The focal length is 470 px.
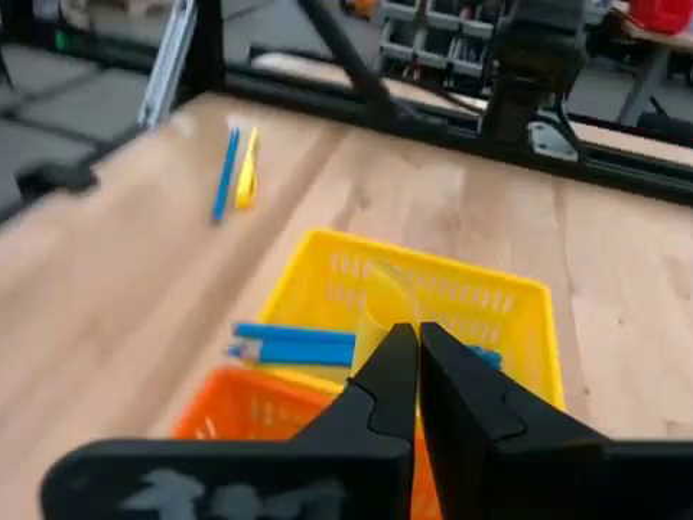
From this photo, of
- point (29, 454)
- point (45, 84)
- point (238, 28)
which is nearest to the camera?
point (29, 454)

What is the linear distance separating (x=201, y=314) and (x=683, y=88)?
15.201ft

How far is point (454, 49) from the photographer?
1935 mm

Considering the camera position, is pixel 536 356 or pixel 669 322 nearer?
pixel 536 356

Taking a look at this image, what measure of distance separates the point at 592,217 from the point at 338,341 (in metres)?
0.344

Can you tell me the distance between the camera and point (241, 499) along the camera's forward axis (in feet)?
0.118

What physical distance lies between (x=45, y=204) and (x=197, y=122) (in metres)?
0.185

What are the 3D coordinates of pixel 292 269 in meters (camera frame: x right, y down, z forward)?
(-0.030, 0.005, 0.262)

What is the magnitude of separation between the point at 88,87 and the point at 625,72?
3576mm

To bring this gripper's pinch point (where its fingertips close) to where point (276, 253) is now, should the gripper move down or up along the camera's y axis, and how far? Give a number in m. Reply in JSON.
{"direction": "up", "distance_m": 0.024}

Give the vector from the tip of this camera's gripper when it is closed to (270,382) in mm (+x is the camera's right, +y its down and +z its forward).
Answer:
(-48, 34, 95)

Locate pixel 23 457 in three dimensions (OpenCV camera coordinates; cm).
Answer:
(-15.1, 9.3, 22.4)

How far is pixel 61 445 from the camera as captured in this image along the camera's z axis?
0.754 ft

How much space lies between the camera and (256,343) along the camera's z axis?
213 mm

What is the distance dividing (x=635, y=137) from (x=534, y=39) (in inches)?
11.18

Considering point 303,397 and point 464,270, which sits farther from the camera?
point 464,270

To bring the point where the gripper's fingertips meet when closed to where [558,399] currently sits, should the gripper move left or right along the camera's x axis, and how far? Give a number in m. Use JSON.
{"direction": "right", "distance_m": 0.083}

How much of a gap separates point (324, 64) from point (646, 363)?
21.78 inches

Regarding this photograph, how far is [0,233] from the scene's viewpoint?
338mm

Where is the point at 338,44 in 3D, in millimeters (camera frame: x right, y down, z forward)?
(-8, -228, 494)

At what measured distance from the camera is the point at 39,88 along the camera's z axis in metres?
2.429

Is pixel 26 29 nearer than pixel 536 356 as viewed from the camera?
No

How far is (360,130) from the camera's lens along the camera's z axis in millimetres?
537

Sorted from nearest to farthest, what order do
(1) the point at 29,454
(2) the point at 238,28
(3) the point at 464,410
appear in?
(3) the point at 464,410
(1) the point at 29,454
(2) the point at 238,28

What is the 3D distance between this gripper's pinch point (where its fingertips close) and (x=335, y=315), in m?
0.204

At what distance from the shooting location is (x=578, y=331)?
0.329m

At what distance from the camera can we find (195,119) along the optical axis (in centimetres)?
50.8
